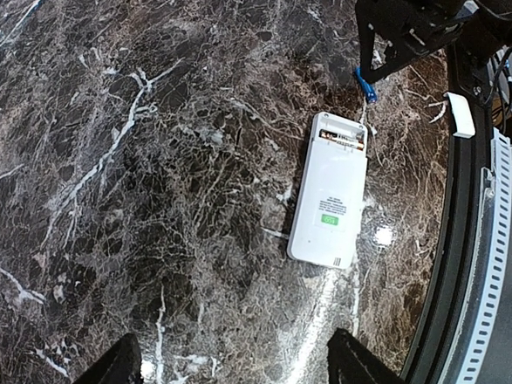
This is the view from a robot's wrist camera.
alignment offset from the gripper axis to the blue battery at (369, 92) (inches; use signs: + is right and up):
[+5.6, +2.6]
TCP to the blue battery at (369, 92) along tool axis (inches):
9.2
